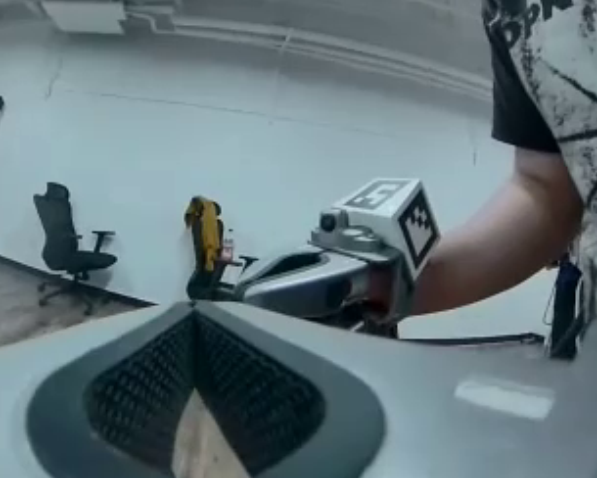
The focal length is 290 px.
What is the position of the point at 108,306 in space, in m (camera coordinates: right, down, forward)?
(-1.705, 0.737, 2.439)

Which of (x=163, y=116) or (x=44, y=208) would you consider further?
(x=163, y=116)

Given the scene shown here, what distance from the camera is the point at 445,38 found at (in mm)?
3207

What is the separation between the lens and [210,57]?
2.718 metres

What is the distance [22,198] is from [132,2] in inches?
98.59

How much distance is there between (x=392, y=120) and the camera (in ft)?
10.756

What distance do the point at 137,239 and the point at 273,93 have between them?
2.117 metres

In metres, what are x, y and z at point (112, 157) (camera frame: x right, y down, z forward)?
(-1.876, -0.784, 2.523)

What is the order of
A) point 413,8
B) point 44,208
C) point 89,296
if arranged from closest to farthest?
point 44,208, point 89,296, point 413,8

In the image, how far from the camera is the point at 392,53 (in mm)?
2746

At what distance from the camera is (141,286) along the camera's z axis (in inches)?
106.69

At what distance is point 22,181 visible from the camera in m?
2.241

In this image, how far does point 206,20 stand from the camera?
7.152ft

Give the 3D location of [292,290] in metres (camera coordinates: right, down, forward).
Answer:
(-0.003, 0.036, 0.218)

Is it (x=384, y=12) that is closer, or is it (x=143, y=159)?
(x=143, y=159)

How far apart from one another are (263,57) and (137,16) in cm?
144.8

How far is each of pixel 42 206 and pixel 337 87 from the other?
3368mm

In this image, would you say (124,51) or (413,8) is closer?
(124,51)

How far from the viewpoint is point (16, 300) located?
1.822 m

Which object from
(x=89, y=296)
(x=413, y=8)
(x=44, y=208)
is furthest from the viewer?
(x=413, y=8)

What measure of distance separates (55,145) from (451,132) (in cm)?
461.7

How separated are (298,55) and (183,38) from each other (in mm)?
1354

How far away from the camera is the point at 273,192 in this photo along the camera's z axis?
298.0 centimetres
